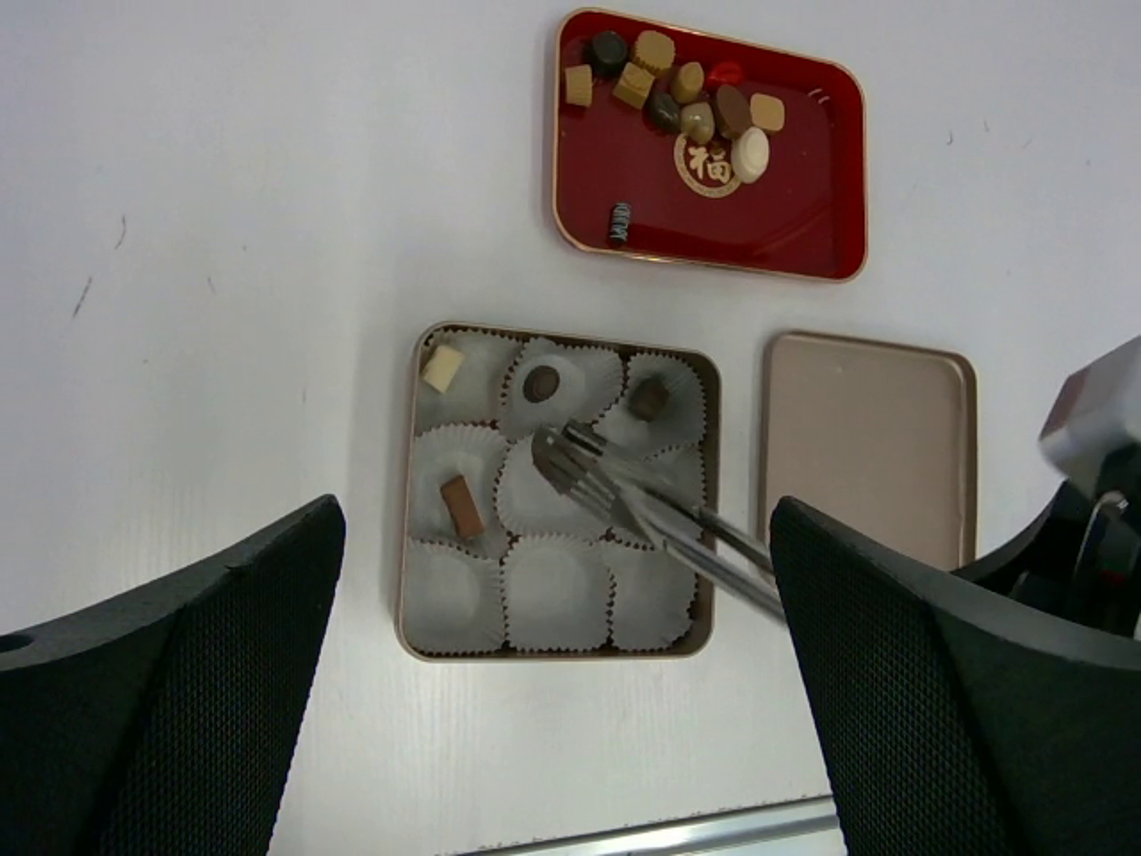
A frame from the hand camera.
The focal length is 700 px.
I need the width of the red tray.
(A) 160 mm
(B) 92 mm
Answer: (A)
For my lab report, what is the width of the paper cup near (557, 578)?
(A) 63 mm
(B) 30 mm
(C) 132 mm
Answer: (A)
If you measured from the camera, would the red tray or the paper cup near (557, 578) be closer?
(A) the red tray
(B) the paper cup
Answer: (B)
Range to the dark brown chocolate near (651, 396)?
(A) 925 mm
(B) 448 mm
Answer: (B)
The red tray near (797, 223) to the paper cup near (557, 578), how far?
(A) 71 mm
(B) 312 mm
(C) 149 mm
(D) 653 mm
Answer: (B)
